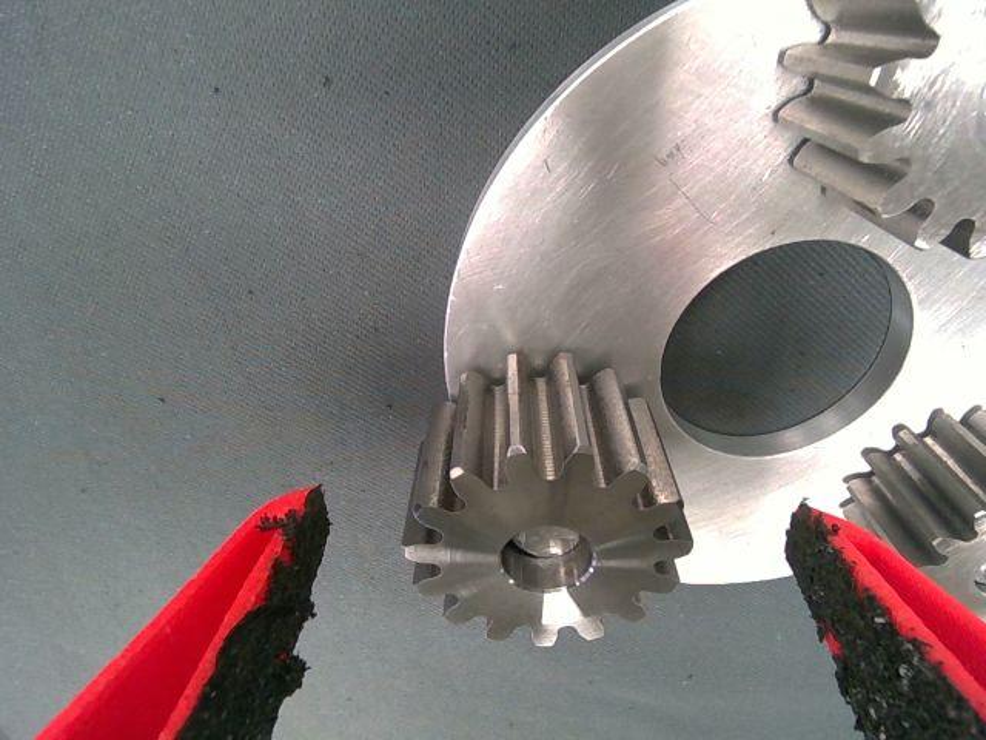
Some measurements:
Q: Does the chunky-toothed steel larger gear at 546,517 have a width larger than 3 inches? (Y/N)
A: N
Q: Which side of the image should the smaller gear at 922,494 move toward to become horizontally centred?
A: Left
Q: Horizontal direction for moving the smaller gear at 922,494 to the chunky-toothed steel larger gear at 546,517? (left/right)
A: Left
